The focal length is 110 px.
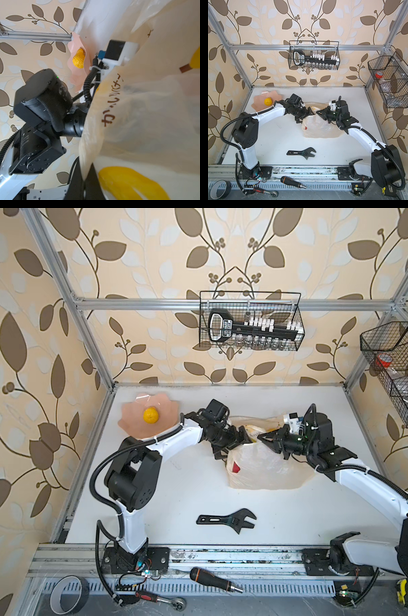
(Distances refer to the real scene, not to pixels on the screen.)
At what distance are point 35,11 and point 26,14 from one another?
0.171 feet

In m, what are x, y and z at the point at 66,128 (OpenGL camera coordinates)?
(-0.059, -0.047, -0.190)

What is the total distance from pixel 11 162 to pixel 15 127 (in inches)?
22.50

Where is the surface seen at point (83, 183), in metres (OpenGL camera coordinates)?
(-0.011, -0.048, -0.069)

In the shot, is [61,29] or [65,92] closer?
[65,92]

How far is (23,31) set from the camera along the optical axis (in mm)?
627

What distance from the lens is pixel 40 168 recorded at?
195mm

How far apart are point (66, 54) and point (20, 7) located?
37.5 cm

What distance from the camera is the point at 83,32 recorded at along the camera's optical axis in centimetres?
57.0

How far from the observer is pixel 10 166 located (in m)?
0.180

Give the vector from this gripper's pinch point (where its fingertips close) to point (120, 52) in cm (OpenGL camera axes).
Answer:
(4.5, 12.0, -9.0)

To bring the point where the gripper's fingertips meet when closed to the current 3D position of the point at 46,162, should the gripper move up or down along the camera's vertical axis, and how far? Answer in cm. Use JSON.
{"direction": "down", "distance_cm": 5.8}

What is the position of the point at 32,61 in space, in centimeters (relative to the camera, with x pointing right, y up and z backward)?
(-45.4, 24.2, -69.2)

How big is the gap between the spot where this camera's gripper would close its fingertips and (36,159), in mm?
135

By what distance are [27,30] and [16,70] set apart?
0.800ft

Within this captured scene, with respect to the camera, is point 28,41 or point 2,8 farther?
point 28,41

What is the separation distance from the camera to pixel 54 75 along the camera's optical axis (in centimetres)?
16.6

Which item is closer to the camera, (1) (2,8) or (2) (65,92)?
(2) (65,92)

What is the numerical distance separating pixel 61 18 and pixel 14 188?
0.725 meters

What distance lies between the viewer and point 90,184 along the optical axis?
0.069 m

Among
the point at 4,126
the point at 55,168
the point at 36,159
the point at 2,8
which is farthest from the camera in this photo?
the point at 55,168

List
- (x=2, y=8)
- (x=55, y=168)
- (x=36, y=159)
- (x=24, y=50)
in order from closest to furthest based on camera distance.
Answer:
(x=36, y=159)
(x=2, y=8)
(x=24, y=50)
(x=55, y=168)

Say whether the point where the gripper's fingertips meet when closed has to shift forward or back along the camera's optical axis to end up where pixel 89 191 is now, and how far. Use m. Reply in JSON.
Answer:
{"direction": "back", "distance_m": 0.030}

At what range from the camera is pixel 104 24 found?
0.399 metres

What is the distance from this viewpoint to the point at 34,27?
0.621m

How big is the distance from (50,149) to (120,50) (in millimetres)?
191

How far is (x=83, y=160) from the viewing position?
0.083 meters
